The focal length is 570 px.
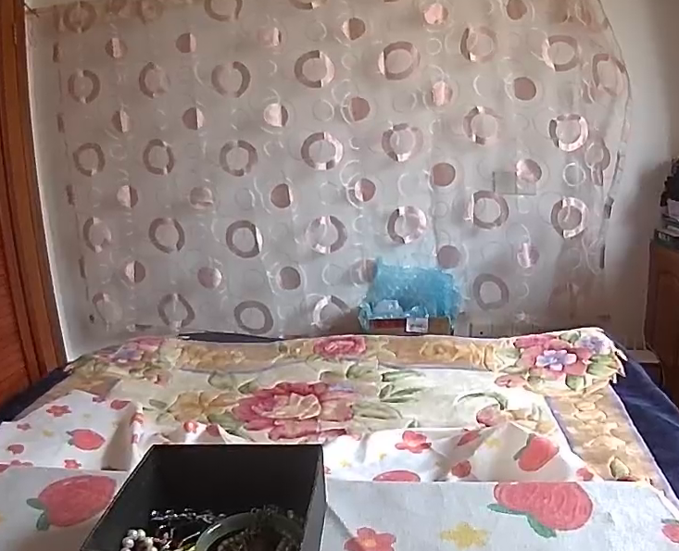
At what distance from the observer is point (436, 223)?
2157 millimetres

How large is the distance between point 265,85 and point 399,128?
520 mm

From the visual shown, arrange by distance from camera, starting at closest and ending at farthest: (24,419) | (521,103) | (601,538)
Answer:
(601,538) → (24,419) → (521,103)

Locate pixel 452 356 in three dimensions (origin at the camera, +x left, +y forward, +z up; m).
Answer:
(-0.282, 1.397, -0.196)

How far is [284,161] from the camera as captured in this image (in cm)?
213.4

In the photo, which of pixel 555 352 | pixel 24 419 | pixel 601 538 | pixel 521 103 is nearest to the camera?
pixel 601 538

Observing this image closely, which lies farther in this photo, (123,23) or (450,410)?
(123,23)

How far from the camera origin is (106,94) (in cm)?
212.2

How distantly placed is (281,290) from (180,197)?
21.43 inches

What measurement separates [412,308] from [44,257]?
1535mm

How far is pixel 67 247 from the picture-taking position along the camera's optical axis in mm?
2254

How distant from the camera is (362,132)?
2.10m

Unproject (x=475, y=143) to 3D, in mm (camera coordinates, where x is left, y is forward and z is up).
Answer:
(-503, 2062, 509)

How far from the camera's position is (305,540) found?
27.8 cm

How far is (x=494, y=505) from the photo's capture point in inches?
15.05

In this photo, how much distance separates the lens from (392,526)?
36.5cm

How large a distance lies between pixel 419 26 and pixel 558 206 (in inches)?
32.99

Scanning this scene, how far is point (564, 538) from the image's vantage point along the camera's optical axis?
0.34m

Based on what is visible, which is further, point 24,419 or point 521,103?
point 521,103

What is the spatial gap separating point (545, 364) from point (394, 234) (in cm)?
97.2

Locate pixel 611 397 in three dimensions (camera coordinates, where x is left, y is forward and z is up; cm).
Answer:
(-61.0, 115.1, -24.2)

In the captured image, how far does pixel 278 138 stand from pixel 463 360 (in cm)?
116.1

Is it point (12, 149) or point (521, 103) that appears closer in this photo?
point (12, 149)
